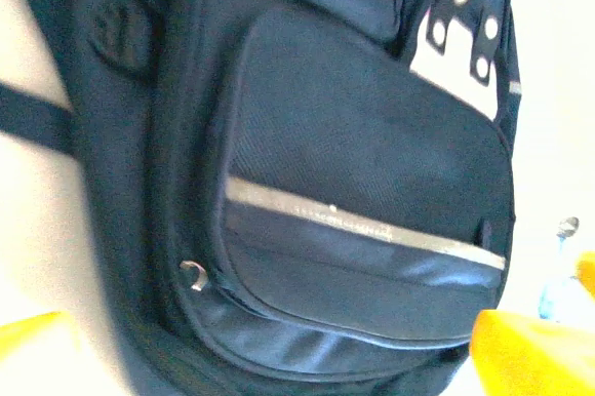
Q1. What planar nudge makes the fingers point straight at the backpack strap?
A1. left: 0.130 m, up: 0.010 m

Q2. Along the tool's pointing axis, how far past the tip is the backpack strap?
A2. 0.132 m

